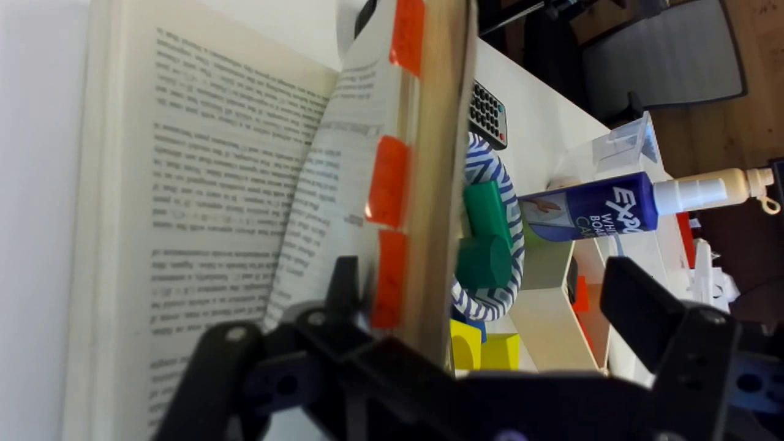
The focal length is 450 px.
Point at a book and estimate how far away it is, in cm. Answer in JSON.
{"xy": [267, 160], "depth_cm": 24.4}
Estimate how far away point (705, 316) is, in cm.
11.4
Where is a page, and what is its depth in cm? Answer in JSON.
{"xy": [216, 98], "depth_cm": 22.4}
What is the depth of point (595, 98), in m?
1.75
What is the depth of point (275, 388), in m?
0.11
